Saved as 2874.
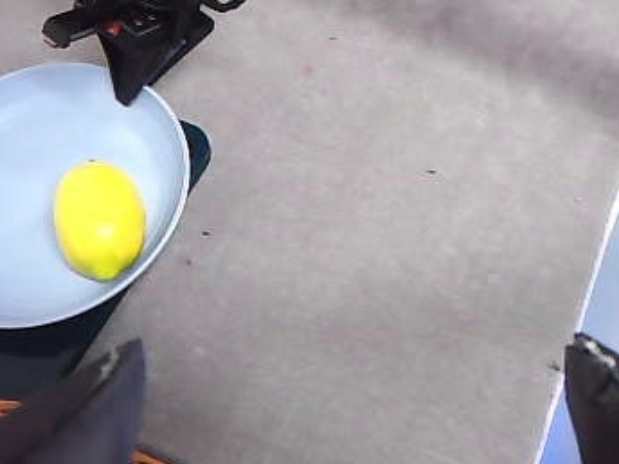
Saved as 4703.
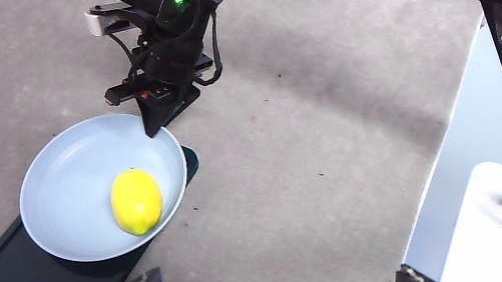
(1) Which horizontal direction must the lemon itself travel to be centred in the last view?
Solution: right
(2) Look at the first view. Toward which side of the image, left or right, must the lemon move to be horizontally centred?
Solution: right
